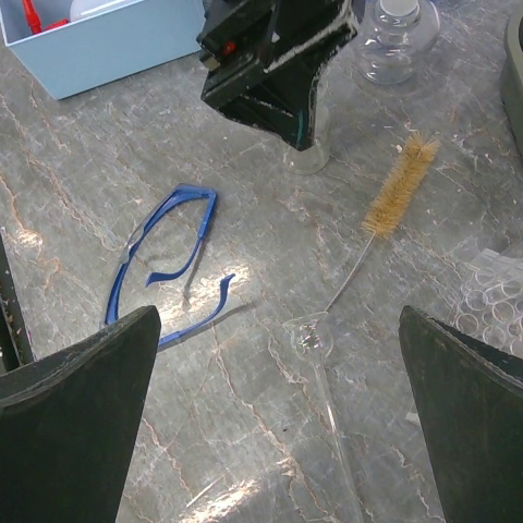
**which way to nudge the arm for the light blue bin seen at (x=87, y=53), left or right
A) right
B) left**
B

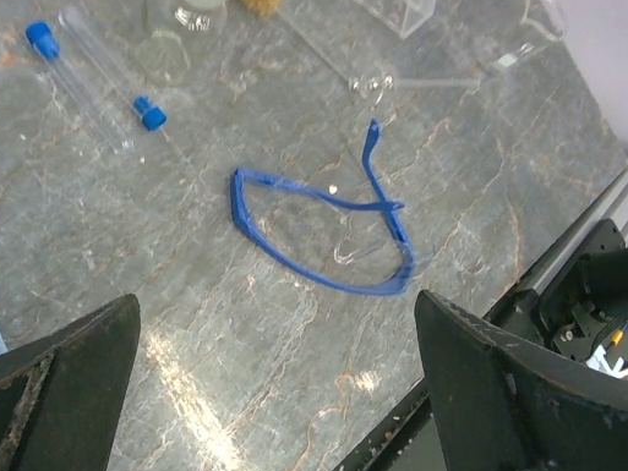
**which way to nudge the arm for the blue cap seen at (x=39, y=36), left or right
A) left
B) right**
A

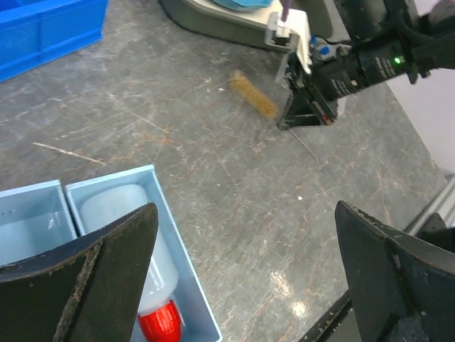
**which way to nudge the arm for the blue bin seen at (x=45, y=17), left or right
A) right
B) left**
B

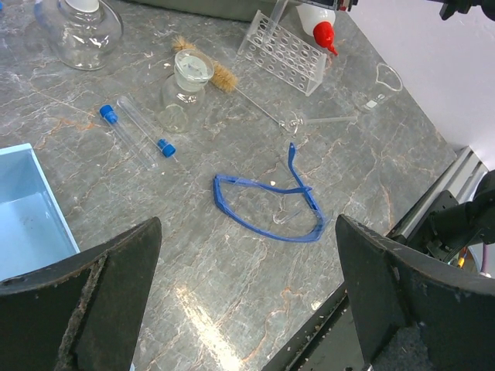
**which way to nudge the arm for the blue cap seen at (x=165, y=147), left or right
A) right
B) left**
B

